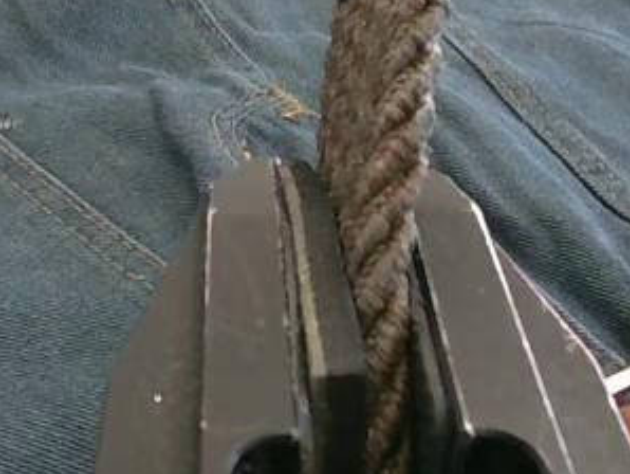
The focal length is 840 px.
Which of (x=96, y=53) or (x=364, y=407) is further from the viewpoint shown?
(x=96, y=53)

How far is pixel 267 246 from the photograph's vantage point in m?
0.070

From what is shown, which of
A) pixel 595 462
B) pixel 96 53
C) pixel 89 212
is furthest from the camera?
pixel 96 53

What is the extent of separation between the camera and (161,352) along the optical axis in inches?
2.49

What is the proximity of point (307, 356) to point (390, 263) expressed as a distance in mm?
10

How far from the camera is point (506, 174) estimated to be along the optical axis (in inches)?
9.93

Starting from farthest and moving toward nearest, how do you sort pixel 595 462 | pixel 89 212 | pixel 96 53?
pixel 96 53 > pixel 89 212 > pixel 595 462

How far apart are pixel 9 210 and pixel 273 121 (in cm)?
8.1

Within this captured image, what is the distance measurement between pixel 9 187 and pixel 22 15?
8.4cm

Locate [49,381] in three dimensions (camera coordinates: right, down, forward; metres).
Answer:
(-0.057, 0.031, 0.179)

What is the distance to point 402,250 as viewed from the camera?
0.218ft

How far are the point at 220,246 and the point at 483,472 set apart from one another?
0.089ft

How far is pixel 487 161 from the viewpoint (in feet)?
0.836

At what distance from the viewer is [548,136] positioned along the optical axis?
274mm

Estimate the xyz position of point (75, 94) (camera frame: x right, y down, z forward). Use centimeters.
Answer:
(-7.4, -4.4, 25.1)

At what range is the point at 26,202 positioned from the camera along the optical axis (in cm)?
21.6

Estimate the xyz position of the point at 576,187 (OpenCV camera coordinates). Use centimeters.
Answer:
(7.8, -1.5, 25.6)

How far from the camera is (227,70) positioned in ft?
0.879

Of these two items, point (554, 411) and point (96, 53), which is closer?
point (554, 411)

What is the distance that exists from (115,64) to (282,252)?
0.212m

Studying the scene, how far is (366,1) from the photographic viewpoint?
0.265 feet

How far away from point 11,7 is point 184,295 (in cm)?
24.2
